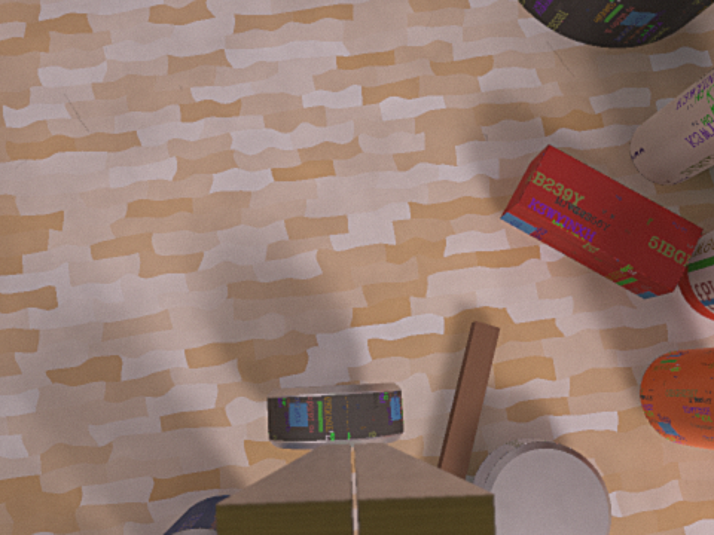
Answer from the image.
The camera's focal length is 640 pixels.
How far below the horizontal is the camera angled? 79 degrees
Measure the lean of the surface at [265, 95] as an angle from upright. 90 degrees
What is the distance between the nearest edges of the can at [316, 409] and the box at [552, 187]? 14.7cm
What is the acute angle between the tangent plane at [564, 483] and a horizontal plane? 0 degrees
